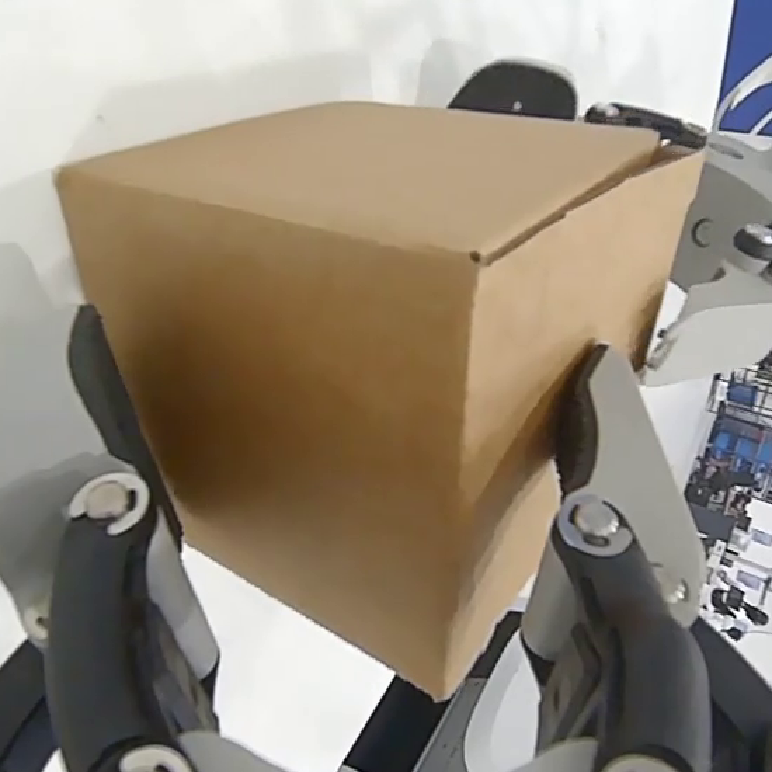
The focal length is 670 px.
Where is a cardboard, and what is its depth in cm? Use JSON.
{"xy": [350, 312], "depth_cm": 9.1}
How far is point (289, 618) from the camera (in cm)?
21.9
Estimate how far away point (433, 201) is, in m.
0.09
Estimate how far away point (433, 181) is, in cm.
10.1
